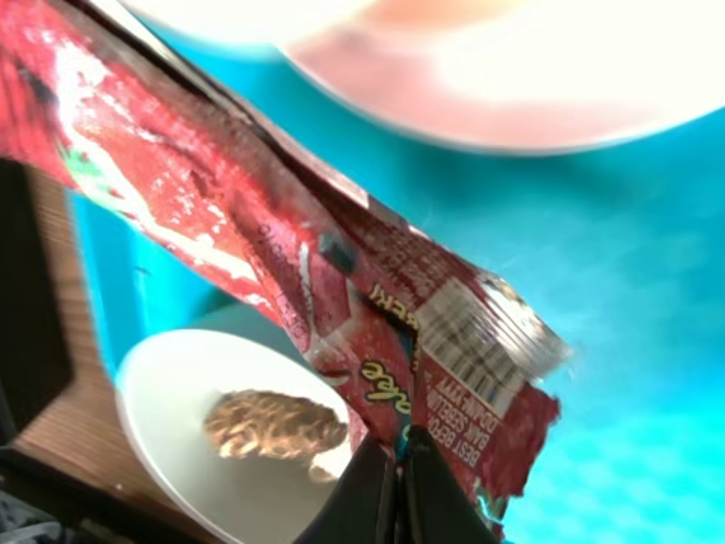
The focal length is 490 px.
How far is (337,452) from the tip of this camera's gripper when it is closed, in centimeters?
12.2

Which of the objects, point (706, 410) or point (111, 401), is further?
point (111, 401)

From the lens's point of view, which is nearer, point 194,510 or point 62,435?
point 194,510

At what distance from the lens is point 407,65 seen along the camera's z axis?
0.417 ft

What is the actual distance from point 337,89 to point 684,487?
183mm

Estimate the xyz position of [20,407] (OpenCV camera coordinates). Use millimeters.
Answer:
(-179, 71, 270)

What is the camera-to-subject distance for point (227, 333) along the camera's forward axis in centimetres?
16.1

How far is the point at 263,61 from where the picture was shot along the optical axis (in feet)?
0.54

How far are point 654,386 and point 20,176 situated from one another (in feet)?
0.92

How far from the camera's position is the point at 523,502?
206 mm

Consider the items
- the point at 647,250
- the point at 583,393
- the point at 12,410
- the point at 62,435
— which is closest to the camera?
the point at 647,250

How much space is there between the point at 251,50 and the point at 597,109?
0.11 metres

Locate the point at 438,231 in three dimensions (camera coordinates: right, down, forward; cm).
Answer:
(2.6, -1.4, 16.5)

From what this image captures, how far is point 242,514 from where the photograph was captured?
22.2cm

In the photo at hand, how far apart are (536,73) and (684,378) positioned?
110 mm

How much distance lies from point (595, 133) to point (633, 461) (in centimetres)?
12.9

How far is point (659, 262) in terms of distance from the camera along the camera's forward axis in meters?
0.14

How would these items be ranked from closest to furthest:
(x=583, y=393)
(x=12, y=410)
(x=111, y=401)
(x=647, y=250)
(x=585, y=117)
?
(x=585, y=117) < (x=647, y=250) < (x=583, y=393) < (x=12, y=410) < (x=111, y=401)

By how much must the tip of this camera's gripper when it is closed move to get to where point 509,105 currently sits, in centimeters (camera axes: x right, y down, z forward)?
(3.1, -7.6, 2.7)

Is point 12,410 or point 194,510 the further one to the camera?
point 12,410

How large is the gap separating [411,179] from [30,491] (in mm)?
355

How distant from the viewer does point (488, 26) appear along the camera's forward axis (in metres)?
0.12

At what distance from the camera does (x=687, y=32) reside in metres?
0.10

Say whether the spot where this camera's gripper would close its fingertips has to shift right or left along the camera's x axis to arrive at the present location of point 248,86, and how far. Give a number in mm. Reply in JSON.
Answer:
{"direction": "left", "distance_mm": 45}

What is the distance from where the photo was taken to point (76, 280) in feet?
0.87

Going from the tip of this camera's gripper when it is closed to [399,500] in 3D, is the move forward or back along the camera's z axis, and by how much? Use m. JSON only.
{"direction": "back", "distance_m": 0.023}

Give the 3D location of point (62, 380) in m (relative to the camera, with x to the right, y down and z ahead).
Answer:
(-0.173, 0.063, 0.296)
